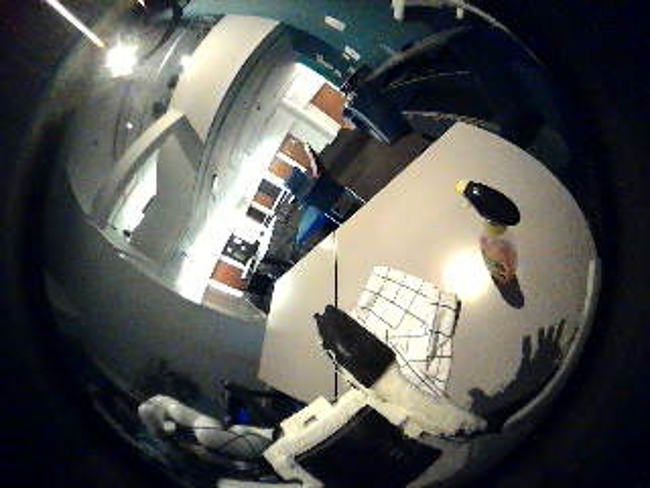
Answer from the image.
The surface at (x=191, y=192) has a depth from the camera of 3083 millimetres.
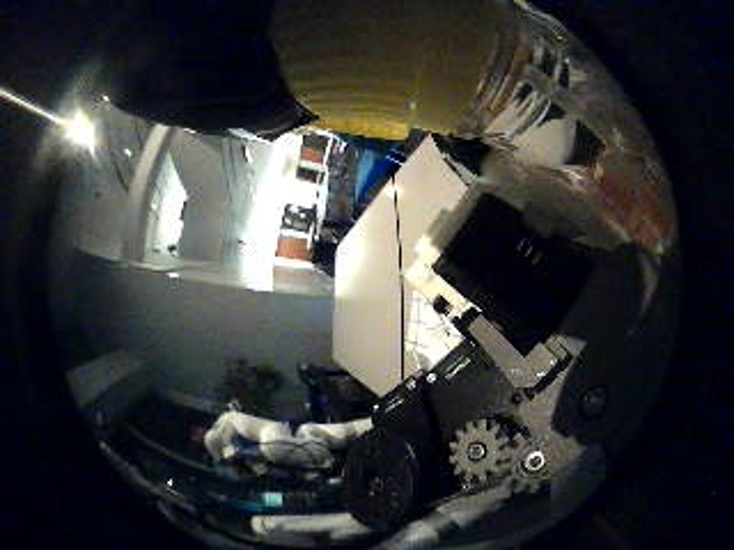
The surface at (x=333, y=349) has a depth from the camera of 1139 millimetres.
